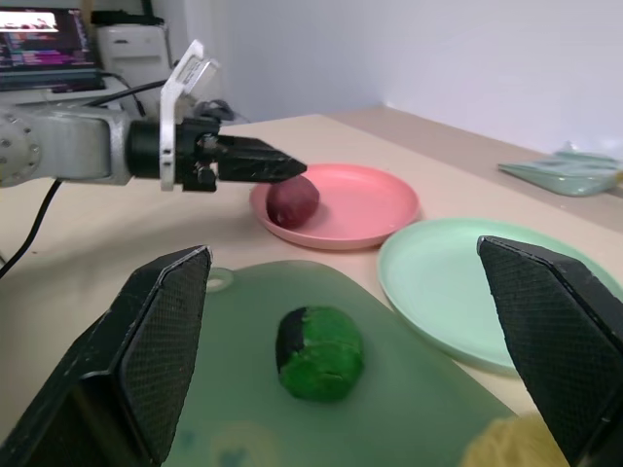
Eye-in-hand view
the spot at pixel x=357, y=388 distance from lens	24.8 cm
Distance (the spot at pixel x=343, y=409, the spot at pixel x=321, y=381)	3.5 cm
the spot at pixel x=134, y=294 z distance from camera	6.9 cm
